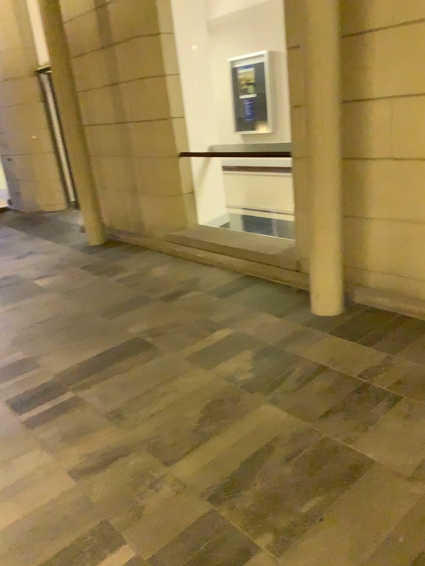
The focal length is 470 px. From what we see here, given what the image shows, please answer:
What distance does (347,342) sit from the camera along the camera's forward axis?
2.78 m

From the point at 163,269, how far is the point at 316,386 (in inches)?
93.0

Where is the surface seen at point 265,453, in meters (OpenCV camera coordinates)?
(0.23, 0.74, 1.98)

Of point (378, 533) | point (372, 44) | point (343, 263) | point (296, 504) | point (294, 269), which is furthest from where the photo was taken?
point (294, 269)

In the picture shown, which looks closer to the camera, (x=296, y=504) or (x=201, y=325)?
(x=296, y=504)

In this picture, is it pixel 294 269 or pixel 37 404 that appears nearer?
pixel 37 404

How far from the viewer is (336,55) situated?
2.80m

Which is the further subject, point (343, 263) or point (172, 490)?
point (343, 263)

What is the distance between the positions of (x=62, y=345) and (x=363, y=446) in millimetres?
2067

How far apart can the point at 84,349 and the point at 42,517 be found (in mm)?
1370

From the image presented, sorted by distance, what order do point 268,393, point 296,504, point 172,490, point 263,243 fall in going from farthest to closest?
point 263,243, point 268,393, point 172,490, point 296,504

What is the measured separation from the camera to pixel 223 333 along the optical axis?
3066 mm

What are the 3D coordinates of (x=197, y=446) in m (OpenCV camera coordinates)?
(-0.06, 0.75, 2.07)

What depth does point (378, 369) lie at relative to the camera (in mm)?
2471

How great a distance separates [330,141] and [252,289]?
1.39 metres

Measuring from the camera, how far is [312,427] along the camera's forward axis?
2105mm

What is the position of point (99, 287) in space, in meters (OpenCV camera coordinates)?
(-0.99, 0.09, 4.16)

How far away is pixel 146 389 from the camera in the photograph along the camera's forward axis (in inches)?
100

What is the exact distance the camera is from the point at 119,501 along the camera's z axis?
183 centimetres

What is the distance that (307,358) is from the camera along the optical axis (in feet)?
8.75

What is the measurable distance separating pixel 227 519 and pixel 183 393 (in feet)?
2.79

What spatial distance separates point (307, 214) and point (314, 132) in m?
0.57

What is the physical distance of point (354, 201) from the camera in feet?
11.0
